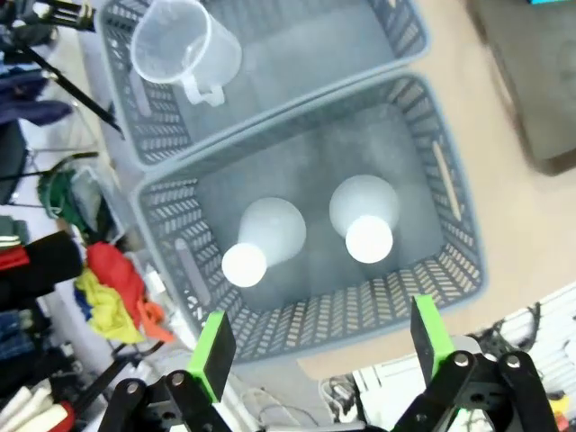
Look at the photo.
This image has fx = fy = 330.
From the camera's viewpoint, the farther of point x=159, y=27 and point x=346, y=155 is point x=346, y=155.
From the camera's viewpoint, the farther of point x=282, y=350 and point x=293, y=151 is point x=293, y=151.
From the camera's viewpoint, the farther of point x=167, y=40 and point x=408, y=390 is point x=408, y=390.
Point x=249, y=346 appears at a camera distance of 36.0 centimetres.
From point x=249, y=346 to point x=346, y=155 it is 25.4 centimetres.
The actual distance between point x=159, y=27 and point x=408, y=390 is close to 74.0 centimetres.
